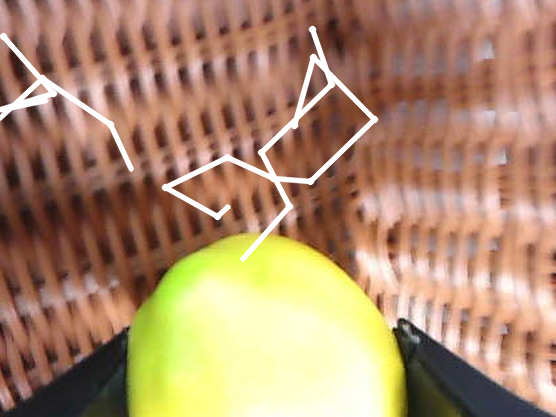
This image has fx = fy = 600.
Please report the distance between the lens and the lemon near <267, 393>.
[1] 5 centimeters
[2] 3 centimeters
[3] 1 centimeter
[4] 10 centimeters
[4] 10 centimeters

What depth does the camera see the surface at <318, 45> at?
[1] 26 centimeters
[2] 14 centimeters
[2] 14 centimeters

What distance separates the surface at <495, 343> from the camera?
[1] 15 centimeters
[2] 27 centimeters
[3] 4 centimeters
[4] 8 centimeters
[1] 15 centimeters

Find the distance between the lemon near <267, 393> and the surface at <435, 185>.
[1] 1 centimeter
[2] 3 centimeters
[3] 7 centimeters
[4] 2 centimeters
[3] 7 centimeters

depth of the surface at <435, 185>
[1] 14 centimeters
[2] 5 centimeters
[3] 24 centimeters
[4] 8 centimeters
[1] 14 centimeters

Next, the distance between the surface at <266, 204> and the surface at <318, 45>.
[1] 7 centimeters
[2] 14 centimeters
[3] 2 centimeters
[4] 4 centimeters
[4] 4 centimeters

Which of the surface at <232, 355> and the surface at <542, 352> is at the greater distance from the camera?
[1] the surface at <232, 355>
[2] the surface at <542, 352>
[2] the surface at <542, 352>

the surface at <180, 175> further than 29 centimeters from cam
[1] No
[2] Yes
[1] No

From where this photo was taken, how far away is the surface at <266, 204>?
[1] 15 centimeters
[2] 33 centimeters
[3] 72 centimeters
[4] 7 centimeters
[1] 15 centimeters

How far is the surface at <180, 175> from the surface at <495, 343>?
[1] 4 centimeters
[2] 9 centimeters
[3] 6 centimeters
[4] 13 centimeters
[2] 9 centimeters

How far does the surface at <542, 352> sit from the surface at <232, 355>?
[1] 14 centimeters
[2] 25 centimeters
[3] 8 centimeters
[3] 8 centimeters

